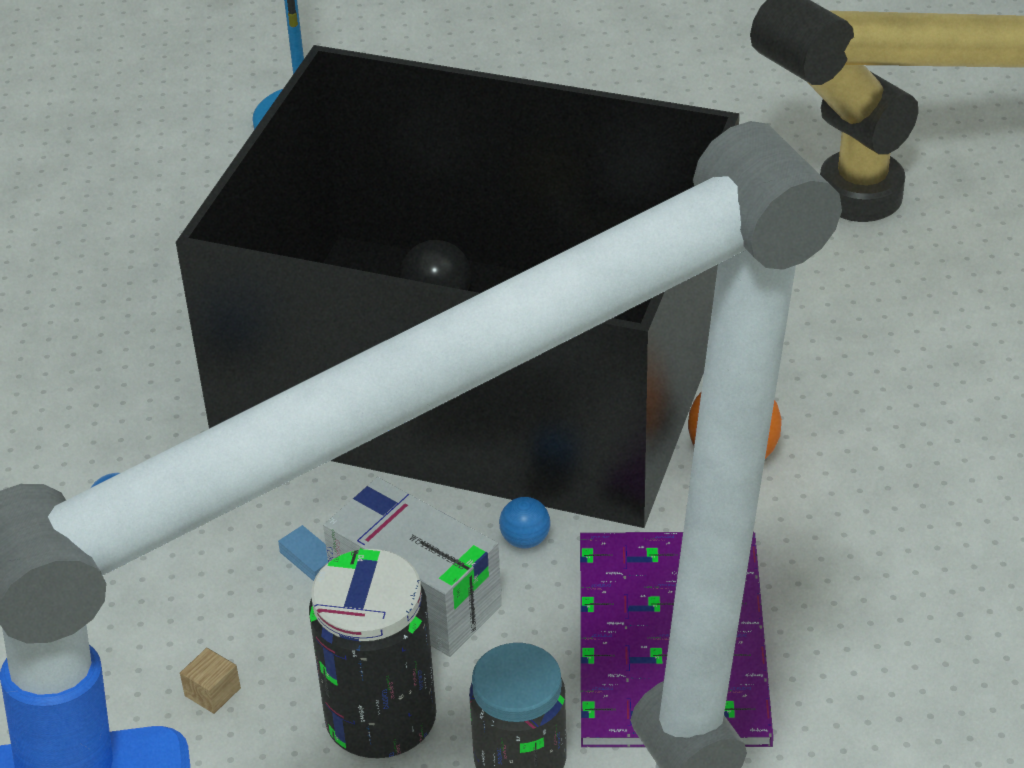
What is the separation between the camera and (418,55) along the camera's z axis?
2.28 m

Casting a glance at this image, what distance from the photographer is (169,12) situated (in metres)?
2.36

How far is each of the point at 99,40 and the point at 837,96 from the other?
2.855 ft

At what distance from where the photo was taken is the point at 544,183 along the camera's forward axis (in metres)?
1.92

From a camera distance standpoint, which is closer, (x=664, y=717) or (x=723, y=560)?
(x=723, y=560)

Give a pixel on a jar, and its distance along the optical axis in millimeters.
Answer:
(373, 653), 1489 millimeters

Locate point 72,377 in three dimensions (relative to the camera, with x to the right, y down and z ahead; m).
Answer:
(-0.404, -0.006, 1.908)

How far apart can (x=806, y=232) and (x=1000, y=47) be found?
3.061ft

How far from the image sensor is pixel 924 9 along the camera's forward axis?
231.6 centimetres

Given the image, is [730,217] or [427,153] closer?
[730,217]

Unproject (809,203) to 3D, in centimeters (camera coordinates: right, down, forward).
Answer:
(15.0, -9.1, 104.8)

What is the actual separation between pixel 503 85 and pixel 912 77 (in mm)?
571

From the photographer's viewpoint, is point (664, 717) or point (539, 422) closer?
point (664, 717)

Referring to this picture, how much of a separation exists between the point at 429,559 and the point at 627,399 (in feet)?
0.66

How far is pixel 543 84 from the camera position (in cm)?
184.6

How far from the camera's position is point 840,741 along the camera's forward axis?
62.08 inches

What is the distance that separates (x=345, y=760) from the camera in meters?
1.58

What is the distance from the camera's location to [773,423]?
1.76m
